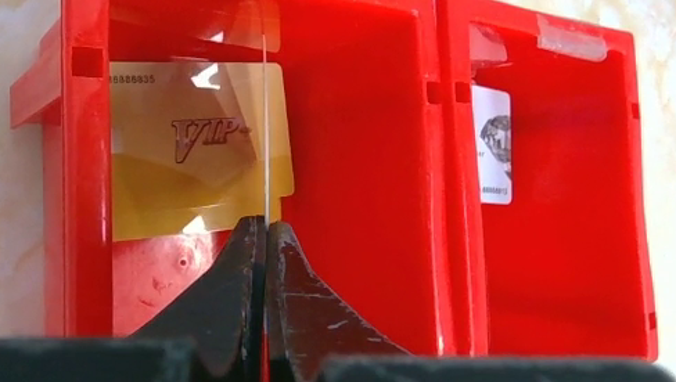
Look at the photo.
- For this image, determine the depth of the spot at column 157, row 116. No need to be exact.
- approximately 0.18 m
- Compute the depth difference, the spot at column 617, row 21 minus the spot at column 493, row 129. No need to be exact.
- approximately 0.13 m
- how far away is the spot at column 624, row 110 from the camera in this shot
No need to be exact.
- approximately 0.27 m
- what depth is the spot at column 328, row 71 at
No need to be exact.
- approximately 0.22 m
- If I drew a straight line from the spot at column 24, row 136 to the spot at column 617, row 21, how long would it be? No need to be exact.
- approximately 0.38 m
